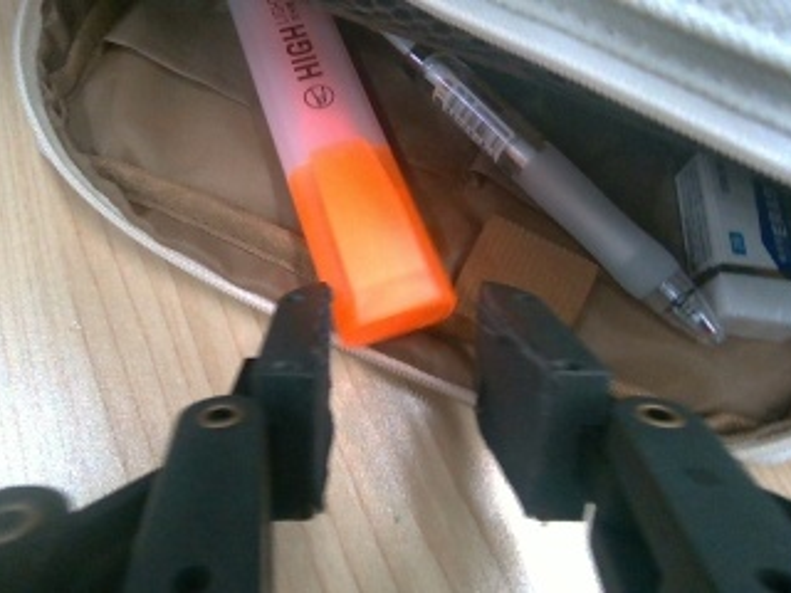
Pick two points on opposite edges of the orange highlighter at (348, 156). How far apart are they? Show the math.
Actual size: about 2.5 cm
Edge pixels: (284, 180), (386, 142)
Size in the image = sqrt((386 - 284)^2 + (180 - 142)^2) = 109 px
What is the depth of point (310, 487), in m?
0.07
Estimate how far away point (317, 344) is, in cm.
7.2
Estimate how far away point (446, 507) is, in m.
0.11
